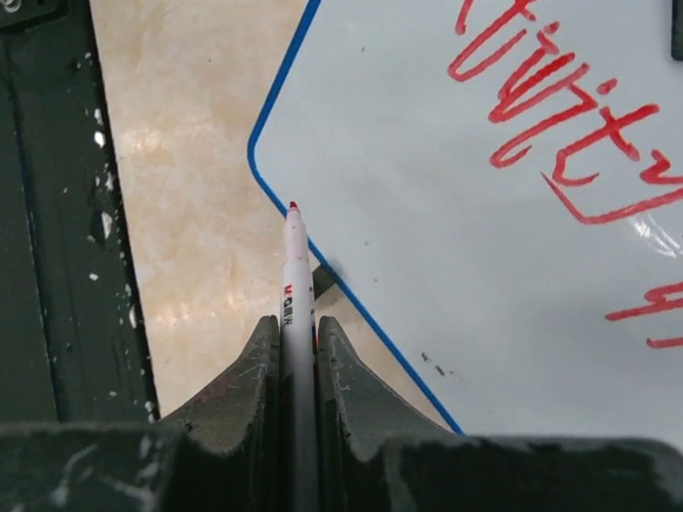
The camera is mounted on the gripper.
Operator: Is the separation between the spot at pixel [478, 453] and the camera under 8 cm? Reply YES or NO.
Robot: YES
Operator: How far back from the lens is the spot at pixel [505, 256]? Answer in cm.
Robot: Estimated at 21.3 cm.
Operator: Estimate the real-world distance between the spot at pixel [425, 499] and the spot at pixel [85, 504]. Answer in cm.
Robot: Around 2.1 cm, point to point.
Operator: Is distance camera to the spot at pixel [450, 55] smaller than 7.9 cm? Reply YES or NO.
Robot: NO
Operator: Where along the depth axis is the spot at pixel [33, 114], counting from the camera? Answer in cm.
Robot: About 34.8 cm from the camera.
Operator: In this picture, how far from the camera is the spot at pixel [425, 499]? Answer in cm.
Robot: 3.1 cm.
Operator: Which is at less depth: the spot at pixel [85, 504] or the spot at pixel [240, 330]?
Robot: The nearer one is the spot at pixel [85, 504].
